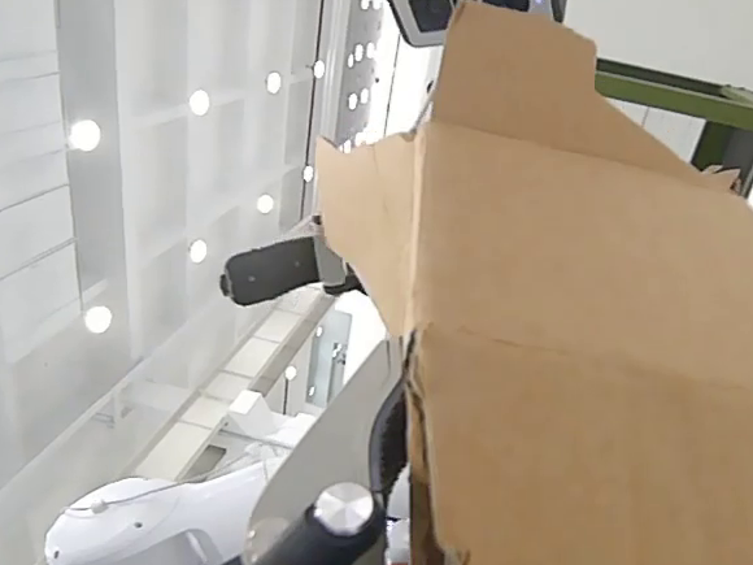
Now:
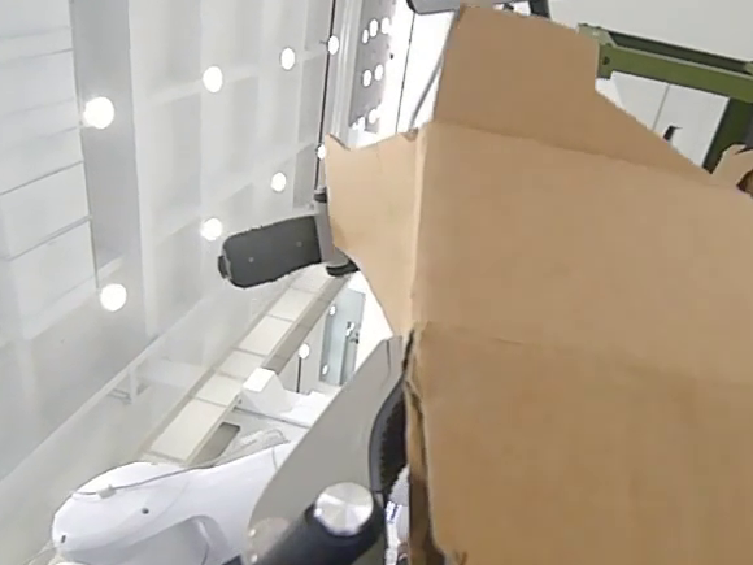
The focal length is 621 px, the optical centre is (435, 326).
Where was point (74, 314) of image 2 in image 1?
[58, 337]
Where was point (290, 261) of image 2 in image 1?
[288, 280]
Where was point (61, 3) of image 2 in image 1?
[48, 27]
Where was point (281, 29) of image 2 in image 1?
[267, 53]
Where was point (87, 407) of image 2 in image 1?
[70, 430]
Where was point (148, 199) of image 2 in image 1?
[134, 221]
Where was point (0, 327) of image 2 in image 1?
out of view
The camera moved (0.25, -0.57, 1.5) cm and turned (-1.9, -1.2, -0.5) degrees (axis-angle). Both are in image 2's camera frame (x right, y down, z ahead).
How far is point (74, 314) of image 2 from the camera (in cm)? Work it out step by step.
Match in image 1: (58, 337)
Lens distortion: small
Without the rotation = (58, 337) rotated by (1.9, 1.2, 0.5) degrees = (76, 313)
Shift in x = 76 - 74 = 2 px, too small to triangulate
Estimated depth ≈ 497.2 cm
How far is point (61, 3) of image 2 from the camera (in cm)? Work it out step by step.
Match in image 1: (48, 27)
Lens distortion: too large to triangulate
Estimated depth ≈ 426.5 cm
